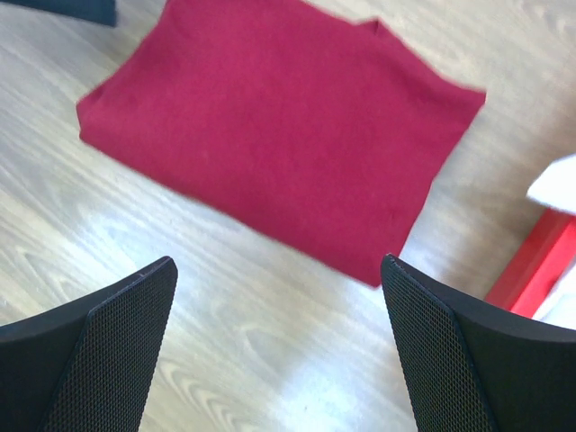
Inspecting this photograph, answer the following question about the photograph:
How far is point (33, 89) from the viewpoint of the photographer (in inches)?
13.31

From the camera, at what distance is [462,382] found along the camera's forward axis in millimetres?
80

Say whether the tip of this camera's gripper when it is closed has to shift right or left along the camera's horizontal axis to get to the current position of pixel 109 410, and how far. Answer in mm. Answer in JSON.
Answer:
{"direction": "left", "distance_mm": 43}

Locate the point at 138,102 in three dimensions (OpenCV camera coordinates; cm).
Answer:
(-12.5, -9.5, 28.8)

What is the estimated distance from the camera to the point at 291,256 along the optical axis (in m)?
0.311

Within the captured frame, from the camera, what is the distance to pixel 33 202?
0.330 m

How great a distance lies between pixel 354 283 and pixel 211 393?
0.158 metres

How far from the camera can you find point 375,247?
0.274m

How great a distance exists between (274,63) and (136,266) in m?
0.218

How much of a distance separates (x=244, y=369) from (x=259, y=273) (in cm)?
8.4

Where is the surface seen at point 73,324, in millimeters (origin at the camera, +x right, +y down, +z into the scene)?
(-50, 25, 81)

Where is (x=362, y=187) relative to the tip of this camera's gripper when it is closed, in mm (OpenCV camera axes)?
(63, -44, 131)

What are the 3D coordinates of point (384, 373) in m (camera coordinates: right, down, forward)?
(0.080, 0.132, 0.298)

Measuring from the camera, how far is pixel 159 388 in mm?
310

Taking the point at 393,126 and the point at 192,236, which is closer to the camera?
the point at 393,126

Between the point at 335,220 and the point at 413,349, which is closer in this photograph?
the point at 413,349

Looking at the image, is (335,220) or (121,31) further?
(121,31)

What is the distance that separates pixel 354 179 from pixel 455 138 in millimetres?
89

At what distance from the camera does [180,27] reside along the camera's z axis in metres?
0.305

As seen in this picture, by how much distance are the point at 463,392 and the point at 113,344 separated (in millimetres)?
90

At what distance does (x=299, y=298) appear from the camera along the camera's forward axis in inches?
12.11

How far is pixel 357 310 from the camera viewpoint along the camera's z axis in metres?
0.303

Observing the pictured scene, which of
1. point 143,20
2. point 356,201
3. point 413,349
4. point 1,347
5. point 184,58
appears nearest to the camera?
point 1,347

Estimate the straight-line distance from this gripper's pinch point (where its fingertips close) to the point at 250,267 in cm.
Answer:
16.8

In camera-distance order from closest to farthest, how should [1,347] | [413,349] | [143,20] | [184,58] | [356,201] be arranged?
[1,347], [413,349], [356,201], [184,58], [143,20]

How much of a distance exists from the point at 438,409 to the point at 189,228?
263mm

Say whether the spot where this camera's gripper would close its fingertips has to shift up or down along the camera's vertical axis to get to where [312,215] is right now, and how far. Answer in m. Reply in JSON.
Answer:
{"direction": "up", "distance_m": 0.022}
